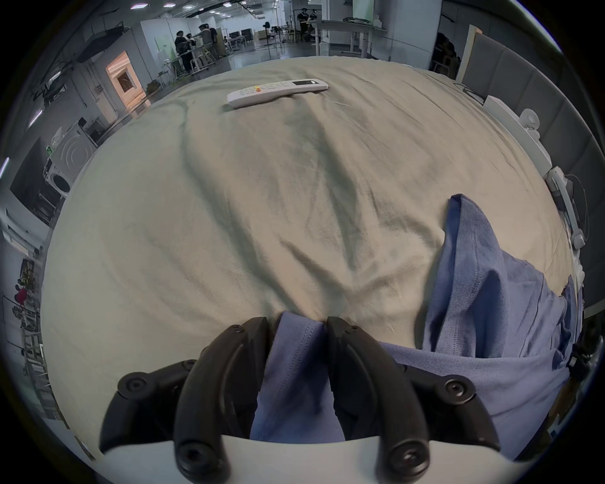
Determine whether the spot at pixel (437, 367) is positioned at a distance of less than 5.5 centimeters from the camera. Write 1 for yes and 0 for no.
0
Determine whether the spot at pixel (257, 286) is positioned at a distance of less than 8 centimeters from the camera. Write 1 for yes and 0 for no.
0
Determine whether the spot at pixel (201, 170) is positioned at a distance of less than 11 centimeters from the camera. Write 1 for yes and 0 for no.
0
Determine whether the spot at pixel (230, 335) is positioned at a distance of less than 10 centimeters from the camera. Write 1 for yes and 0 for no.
1
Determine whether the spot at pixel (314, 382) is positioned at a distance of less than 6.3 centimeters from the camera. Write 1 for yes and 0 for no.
0
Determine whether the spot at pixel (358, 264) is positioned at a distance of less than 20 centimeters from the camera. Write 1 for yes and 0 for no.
1
